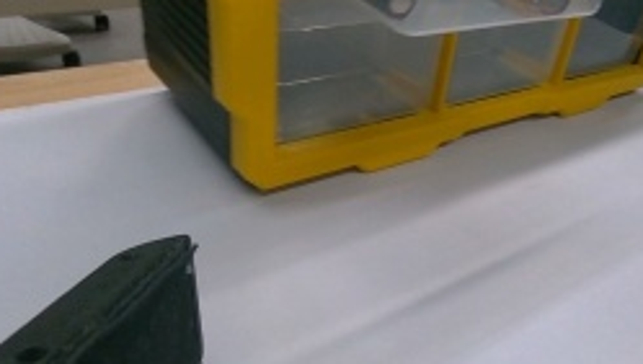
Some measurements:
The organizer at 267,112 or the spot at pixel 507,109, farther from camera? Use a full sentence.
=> As for the organizer at 267,112 and the spot at pixel 507,109, the farther away is the spot at pixel 507,109.
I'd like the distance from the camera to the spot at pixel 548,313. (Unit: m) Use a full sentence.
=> The camera is separated from the spot at pixel 548,313 by 0.247 m.
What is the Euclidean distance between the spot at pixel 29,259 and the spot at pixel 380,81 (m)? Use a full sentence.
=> The real-world distance between the spot at pixel 29,259 and the spot at pixel 380,81 is approximately 0.198 m.
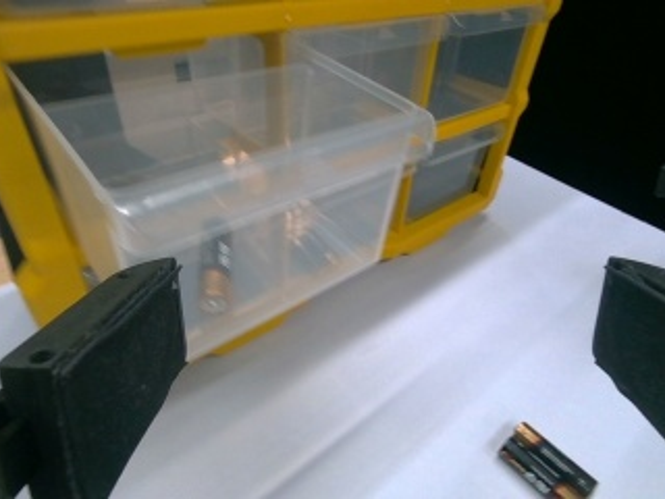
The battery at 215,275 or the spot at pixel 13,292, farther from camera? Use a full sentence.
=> As for the battery at 215,275 and the spot at pixel 13,292, the farther away is the spot at pixel 13,292.
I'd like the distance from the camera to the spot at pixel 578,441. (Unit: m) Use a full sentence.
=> The camera is separated from the spot at pixel 578,441 by 0.281 m.
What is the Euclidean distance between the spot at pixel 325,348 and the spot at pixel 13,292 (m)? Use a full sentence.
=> The real-world distance between the spot at pixel 325,348 and the spot at pixel 13,292 is approximately 0.239 m.
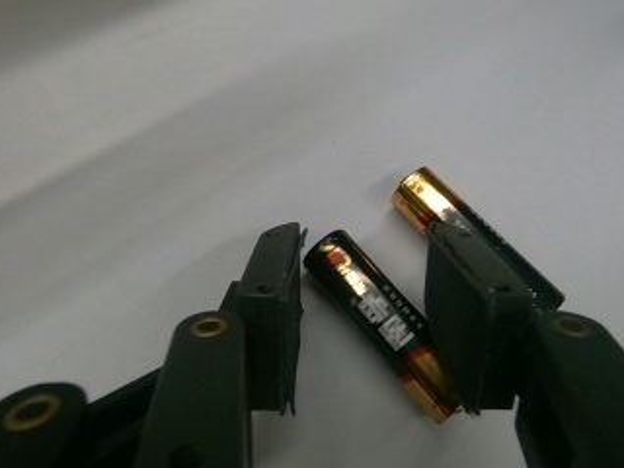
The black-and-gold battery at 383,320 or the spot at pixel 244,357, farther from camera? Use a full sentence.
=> As for the black-and-gold battery at 383,320 and the spot at pixel 244,357, the farther away is the black-and-gold battery at 383,320.
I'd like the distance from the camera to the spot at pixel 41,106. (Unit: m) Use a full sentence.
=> The camera is separated from the spot at pixel 41,106 by 0.134 m.
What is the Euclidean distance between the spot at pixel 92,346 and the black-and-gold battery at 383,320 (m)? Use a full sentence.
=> The real-world distance between the spot at pixel 92,346 and the black-and-gold battery at 383,320 is approximately 0.071 m.
